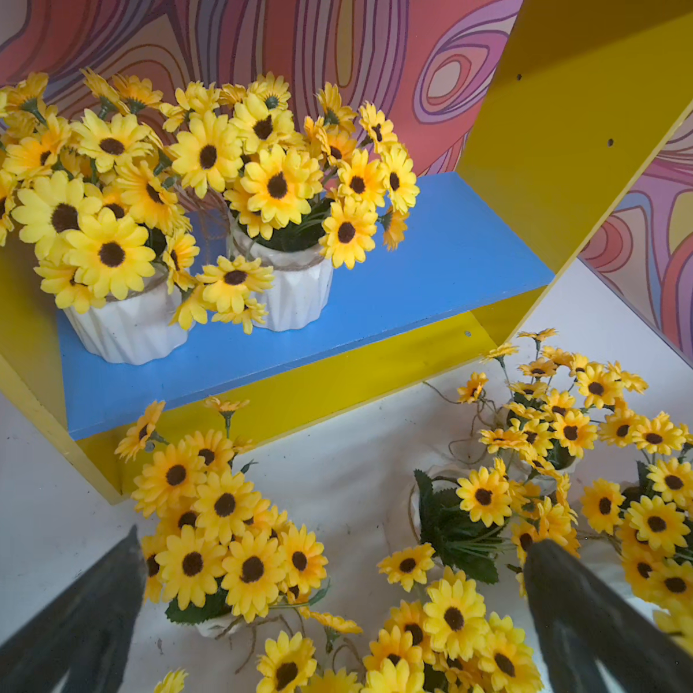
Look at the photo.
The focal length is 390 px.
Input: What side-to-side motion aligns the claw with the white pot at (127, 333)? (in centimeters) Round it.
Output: left by 14 cm
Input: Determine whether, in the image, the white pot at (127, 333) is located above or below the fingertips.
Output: above
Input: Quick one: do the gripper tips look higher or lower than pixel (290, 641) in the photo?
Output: higher
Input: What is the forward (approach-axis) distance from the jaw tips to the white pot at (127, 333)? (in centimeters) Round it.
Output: 18 cm
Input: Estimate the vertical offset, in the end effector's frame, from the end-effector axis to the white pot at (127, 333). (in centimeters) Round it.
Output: down by 3 cm
